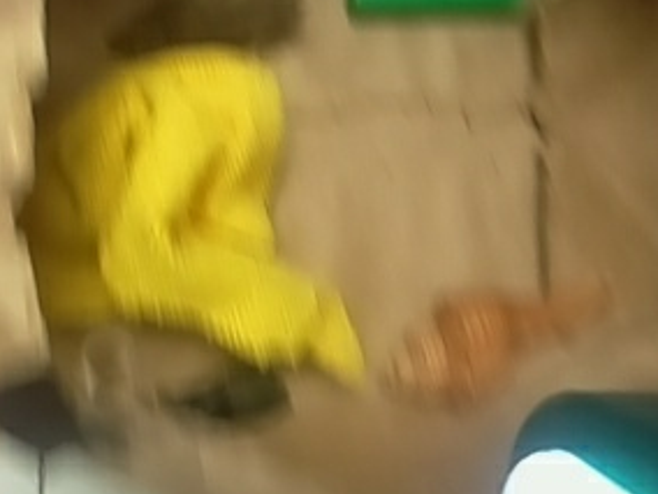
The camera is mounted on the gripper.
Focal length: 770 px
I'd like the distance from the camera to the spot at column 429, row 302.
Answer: 278 mm
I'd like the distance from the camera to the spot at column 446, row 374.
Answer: 265 mm
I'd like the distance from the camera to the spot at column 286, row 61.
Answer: 273 mm
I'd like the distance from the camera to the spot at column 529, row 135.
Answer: 288 mm
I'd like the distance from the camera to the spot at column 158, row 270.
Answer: 196 mm
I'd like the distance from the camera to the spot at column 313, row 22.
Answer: 275 mm
